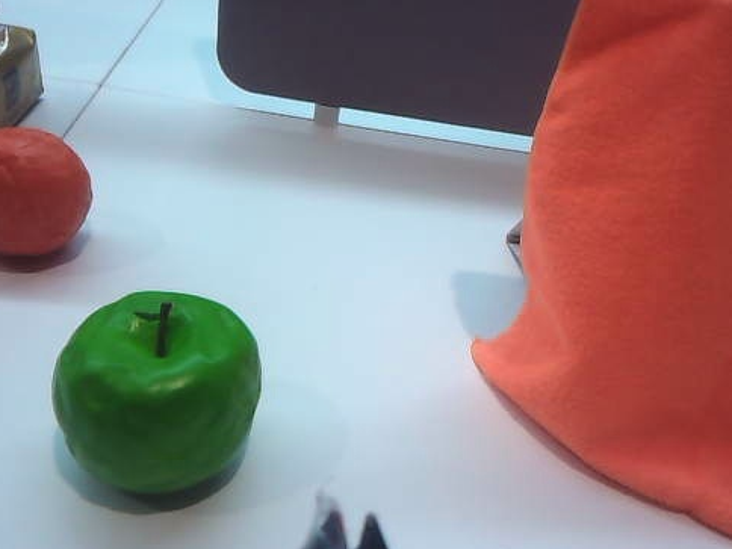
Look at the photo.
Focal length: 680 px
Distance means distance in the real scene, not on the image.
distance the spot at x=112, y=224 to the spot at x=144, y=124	16.0 centimeters
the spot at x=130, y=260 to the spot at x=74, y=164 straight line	6.6 centimeters
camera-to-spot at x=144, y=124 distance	59.4 centimeters
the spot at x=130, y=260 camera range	43.5 centimeters
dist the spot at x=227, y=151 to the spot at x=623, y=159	35.8 centimeters
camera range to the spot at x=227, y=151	57.8 centimeters
